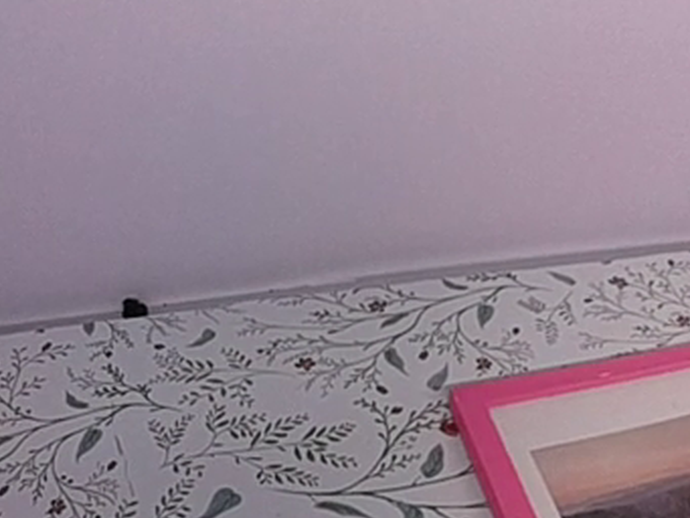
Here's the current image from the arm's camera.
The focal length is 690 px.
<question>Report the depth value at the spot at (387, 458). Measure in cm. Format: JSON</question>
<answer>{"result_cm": 46.7}</answer>
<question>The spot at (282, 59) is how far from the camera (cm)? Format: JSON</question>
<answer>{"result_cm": 51.7}</answer>
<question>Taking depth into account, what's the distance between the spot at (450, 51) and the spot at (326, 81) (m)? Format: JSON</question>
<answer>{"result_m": 0.103}</answer>
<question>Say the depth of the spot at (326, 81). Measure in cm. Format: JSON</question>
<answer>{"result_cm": 53.5}</answer>
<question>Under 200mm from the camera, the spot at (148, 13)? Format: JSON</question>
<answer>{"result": false}</answer>
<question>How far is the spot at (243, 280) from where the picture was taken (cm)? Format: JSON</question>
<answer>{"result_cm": 62.8}</answer>
